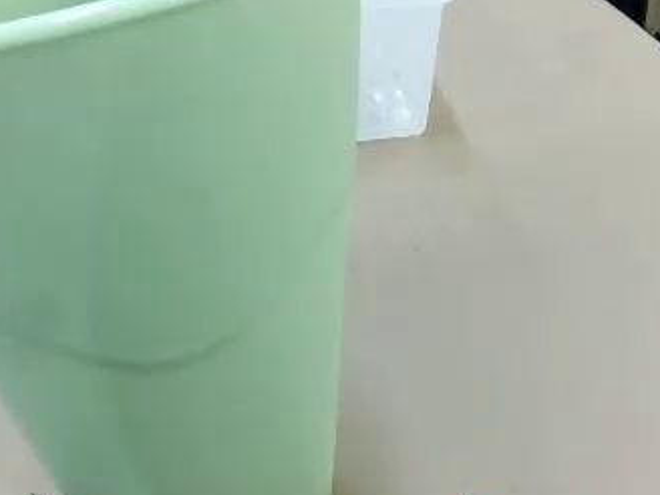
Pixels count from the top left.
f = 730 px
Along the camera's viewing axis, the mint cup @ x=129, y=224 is 9 centimeters out.
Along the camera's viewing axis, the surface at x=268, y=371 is 12 centimeters out.
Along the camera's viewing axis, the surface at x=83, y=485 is 13 centimeters out.
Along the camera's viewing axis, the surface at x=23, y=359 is 10 centimeters out.
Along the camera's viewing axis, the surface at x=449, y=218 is 31 centimeters out.
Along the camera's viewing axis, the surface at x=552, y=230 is 30 centimeters out.
